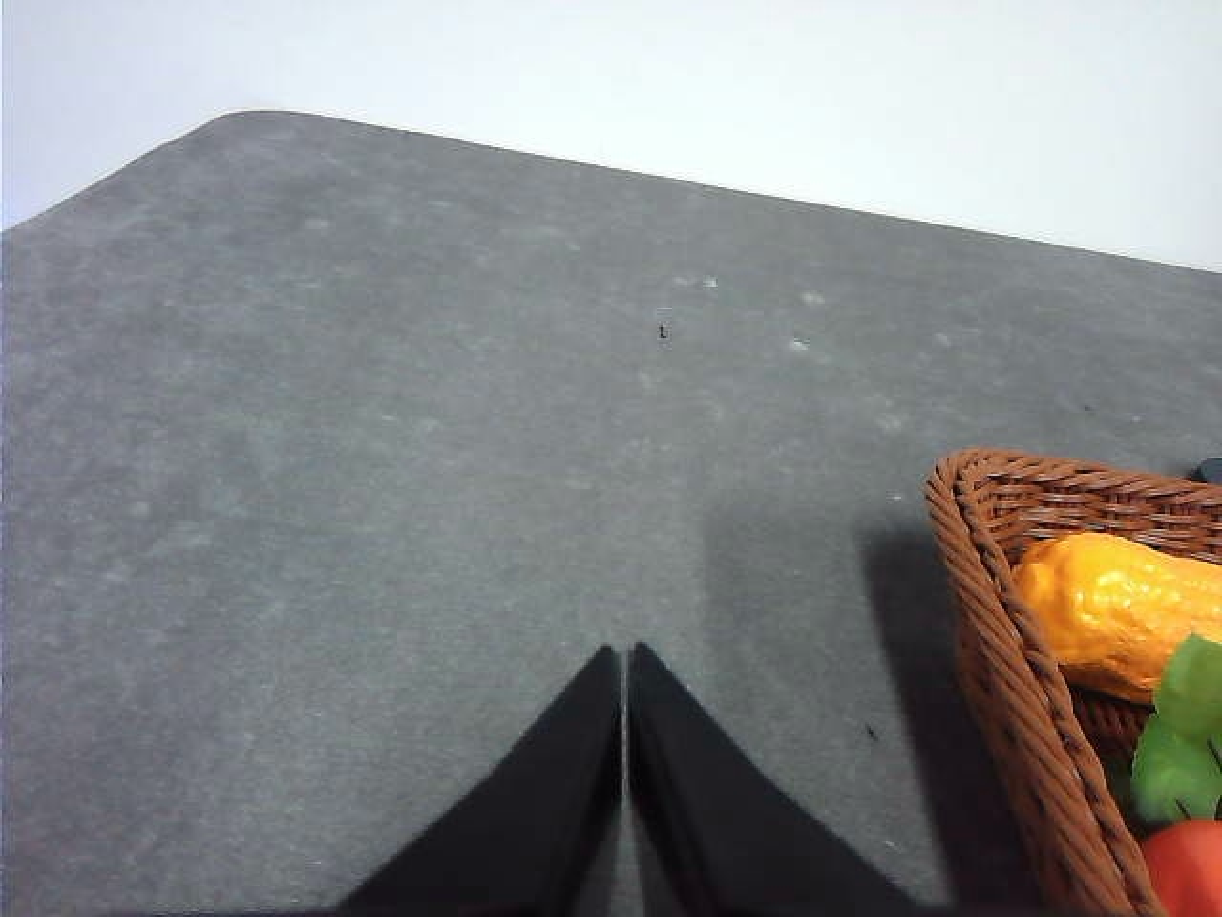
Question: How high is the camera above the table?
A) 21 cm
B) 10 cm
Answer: A)

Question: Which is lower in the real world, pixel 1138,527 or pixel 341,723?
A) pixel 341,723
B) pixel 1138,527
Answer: A)

